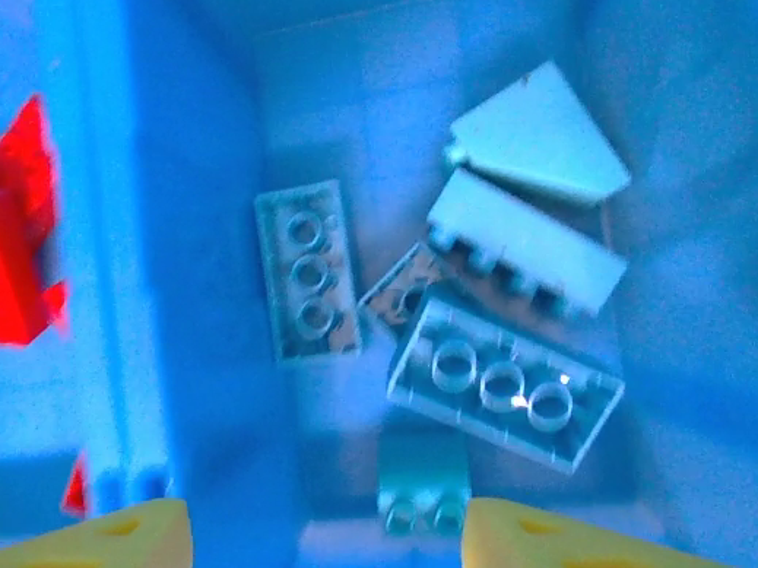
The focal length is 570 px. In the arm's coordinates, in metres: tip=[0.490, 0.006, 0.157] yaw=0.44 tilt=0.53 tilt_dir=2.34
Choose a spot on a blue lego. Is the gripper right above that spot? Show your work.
Blue lego: pixel (469, 373)
Where the gripper would land: (388, 415)
Offset right in the picture ~ 0.028 m
Offset up in the picture ~ 0.020 m
Picture right, in the arm's axes = (cos(yaw), sin(yaw)) = (cos(0.44), sin(0.44)) = (0.905, 0.426)
Picture up, in the arm's axes = (-sin(yaw), cos(yaw)) = (-0.426, 0.905)
Move = offset right * picture right + offset up * picture up = 0.028 * (0.905, 0.426) + 0.020 * (-0.426, 0.905) = (0.017, 0.030) m
Target = tip + move = (0.490, 0.006) + (0.017, 0.030) = (0.507, 0.036) m
Length of the move = sqrt(0.017**2 + 0.030**2) = 0.034 m
Lined up (within 0.02 m)? 0.034 >= 0.02, so no
